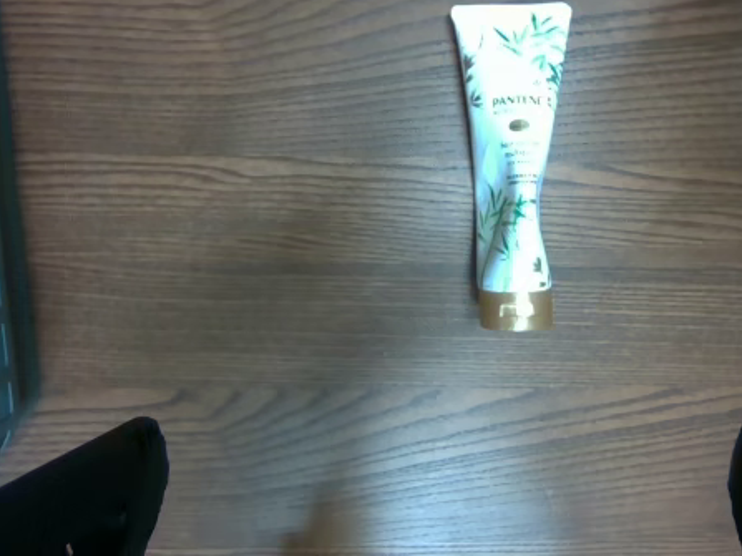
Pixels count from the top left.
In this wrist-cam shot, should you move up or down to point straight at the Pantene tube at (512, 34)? up
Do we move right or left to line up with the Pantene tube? right
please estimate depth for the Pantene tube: approx. 0.344 m
